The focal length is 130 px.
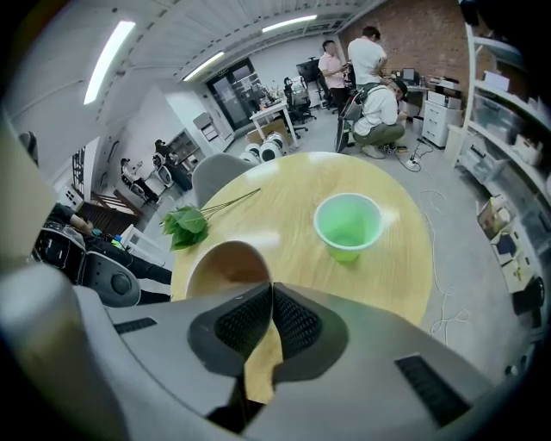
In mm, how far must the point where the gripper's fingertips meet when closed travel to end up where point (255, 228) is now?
180

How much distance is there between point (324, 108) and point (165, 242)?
6.16 metres

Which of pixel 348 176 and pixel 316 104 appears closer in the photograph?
pixel 348 176

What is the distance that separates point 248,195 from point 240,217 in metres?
0.08

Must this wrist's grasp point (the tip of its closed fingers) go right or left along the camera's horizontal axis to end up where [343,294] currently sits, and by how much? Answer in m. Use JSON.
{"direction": "right", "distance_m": 0.099}

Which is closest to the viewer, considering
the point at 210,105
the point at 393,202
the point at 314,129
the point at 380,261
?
the point at 380,261

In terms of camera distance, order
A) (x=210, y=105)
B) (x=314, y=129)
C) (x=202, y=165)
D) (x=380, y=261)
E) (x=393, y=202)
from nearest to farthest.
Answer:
(x=380, y=261) < (x=393, y=202) < (x=202, y=165) < (x=314, y=129) < (x=210, y=105)

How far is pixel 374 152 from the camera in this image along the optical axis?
126.1 cm

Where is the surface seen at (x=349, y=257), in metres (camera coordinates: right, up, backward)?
(0.101, -0.050, -0.154)

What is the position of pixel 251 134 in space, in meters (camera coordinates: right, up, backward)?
(-0.385, 1.513, -2.078)

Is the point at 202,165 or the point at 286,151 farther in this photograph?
the point at 286,151

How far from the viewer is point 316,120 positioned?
2.96 metres

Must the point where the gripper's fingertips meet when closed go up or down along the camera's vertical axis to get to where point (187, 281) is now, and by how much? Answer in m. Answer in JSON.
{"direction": "down", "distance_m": 0.100}

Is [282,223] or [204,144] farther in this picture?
[204,144]

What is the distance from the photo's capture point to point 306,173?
329 millimetres

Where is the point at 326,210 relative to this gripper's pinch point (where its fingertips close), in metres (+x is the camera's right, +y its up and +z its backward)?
(0.073, 0.064, -0.047)

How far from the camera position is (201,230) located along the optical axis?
33.2 centimetres

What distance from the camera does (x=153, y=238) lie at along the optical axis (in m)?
2.46

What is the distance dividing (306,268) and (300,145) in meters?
2.53

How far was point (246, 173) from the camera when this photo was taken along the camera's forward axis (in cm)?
47.5

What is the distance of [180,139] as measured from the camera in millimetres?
2756

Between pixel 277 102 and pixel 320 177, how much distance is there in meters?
2.69

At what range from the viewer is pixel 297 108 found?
7.250 feet

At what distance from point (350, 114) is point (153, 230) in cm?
445.1

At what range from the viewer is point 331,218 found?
0.16 metres

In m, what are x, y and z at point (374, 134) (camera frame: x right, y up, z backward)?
(1.120, 0.931, -1.067)

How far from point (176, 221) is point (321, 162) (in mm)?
429
